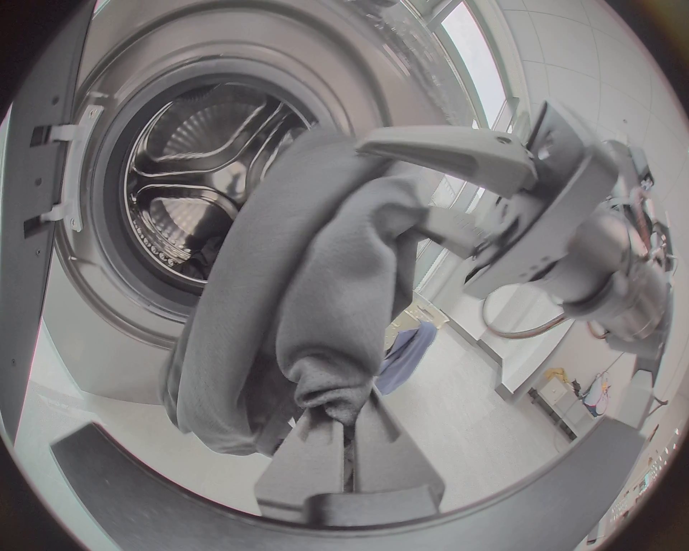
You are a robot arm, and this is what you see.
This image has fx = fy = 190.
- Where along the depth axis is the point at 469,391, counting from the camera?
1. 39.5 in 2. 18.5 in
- 1.
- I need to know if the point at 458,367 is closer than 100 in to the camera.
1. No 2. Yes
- 2.
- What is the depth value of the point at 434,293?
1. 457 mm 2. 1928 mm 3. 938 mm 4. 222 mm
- 2.
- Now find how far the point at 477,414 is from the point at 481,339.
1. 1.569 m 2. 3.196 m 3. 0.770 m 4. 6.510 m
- 1.
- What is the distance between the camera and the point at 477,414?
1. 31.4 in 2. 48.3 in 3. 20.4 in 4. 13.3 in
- 1.
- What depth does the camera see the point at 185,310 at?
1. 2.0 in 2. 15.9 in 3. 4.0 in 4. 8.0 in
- 4.
